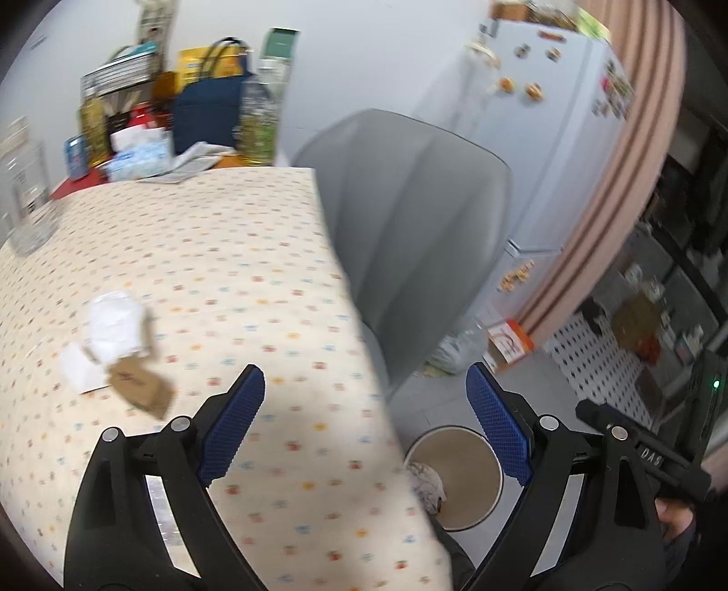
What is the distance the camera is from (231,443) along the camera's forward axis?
7.4 centimetres

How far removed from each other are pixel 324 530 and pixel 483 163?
0.55 m

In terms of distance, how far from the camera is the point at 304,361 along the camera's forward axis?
0.23 meters

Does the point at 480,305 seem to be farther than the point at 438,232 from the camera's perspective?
Yes

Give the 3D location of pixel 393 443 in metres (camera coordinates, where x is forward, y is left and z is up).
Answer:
(0.195, -0.023, -0.119)

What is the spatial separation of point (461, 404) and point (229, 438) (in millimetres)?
1139

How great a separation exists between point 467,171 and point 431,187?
79mm

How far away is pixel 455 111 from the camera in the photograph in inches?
36.75

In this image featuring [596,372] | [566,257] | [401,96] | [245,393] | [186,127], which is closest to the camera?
[245,393]

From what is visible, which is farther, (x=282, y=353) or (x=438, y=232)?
(x=438, y=232)

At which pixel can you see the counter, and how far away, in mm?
(219, 255), 293 mm

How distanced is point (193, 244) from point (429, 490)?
76.9 centimetres

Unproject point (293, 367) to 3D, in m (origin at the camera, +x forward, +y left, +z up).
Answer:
(0.220, 0.058, -0.063)

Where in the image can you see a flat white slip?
(82, 367)

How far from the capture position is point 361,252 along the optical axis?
24.37 inches

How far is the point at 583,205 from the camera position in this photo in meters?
0.87

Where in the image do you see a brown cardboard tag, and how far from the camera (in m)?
(141, 385), 0.140 m

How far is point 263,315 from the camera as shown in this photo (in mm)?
250

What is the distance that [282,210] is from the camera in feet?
1.28

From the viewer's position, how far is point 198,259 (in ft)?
0.92

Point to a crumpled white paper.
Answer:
(115,324)
